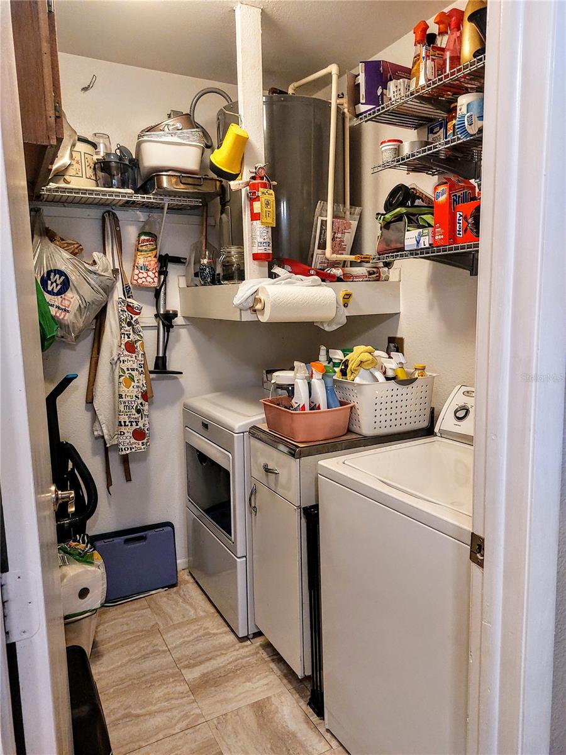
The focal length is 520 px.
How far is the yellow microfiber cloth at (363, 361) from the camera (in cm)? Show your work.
Edges: (354, 347), (354, 380)
Real size ≈ 12.1 cm
Size in pixels = 380 − 347 = 33 px
Depth = focal length × real size ÷ size in pixels = 520 × 12.1 ÷ 33 = 190.7 cm
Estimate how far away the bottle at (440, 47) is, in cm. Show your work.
Edges: (443, 11), (436, 76)
Real size ≈ 22.7 cm
Size in pixels = √((443 − 436)² + (76 − 11)²) = 65 px
Depth = focal length × real size ÷ size in pixels = 520 × 22.7 ÷ 65 = 181.6 cm
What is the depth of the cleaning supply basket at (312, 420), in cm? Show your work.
Edges: (264, 414), (349, 424)
Real size ≈ 30.6 cm
Size in pixels = √((349 − 264)² + (424 − 414)²) = 86 px
Depth = focal length × real size ÷ size in pixels = 520 × 30.6 ÷ 86 = 185.0 cm
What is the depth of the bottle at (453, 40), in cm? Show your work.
Edges: (454, 8), (451, 71)
Real size ≈ 20.7 cm
Size in pixels = √((454 − 451)² + (71 − 8)²) = 63 px
Depth = focal length × real size ÷ size in pixels = 520 × 20.7 ÷ 63 = 170.9 cm
